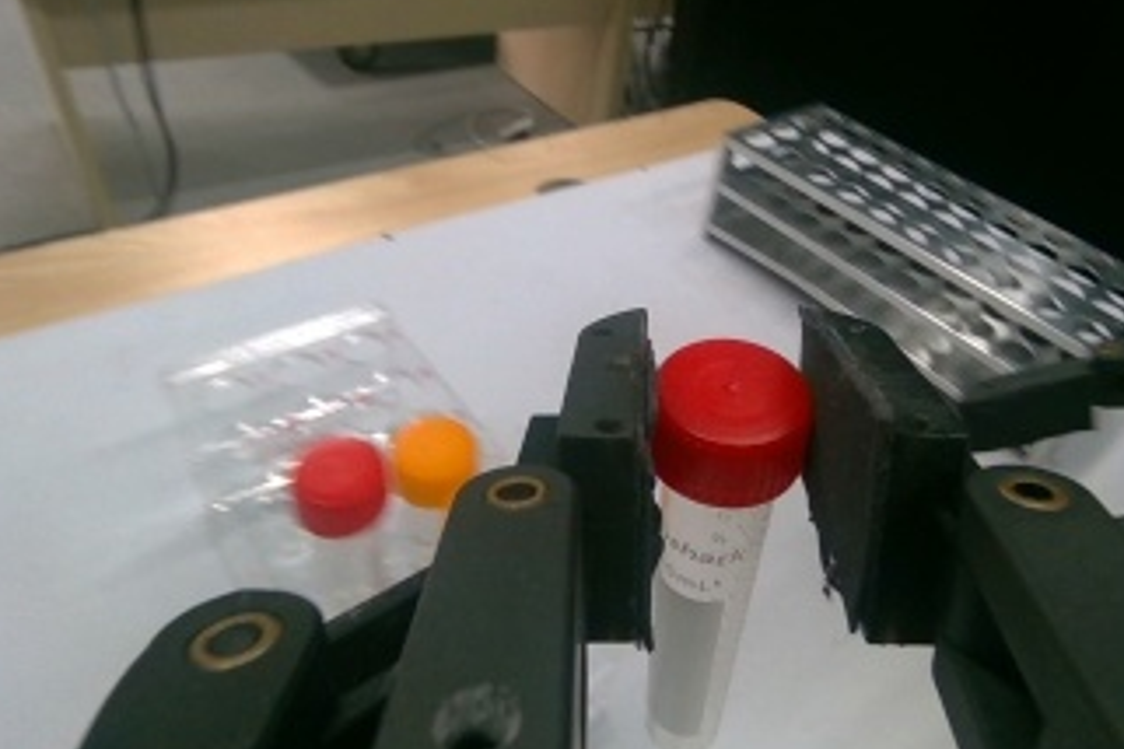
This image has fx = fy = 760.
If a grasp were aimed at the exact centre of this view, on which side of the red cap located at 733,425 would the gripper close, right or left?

left

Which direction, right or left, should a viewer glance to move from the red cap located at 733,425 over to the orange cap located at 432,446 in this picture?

left

